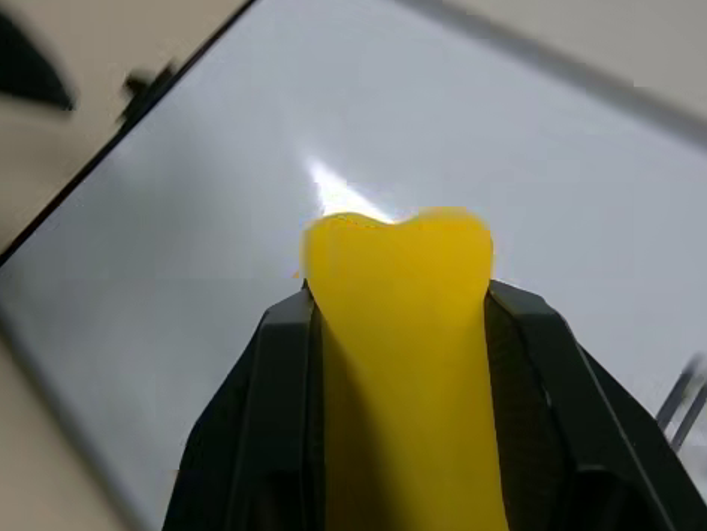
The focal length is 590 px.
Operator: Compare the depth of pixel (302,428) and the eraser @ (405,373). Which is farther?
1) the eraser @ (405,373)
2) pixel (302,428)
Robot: 1) the eraser @ (405,373)
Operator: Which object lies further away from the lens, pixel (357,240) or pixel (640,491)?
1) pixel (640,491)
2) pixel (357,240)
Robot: 2) pixel (357,240)
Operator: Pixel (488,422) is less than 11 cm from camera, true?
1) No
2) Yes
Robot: 2) Yes
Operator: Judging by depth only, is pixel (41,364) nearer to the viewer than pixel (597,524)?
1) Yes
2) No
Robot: 2) No
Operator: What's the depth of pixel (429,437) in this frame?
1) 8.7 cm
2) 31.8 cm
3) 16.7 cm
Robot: 1) 8.7 cm
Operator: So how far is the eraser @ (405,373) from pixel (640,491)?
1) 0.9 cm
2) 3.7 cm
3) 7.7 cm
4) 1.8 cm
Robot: 2) 3.7 cm
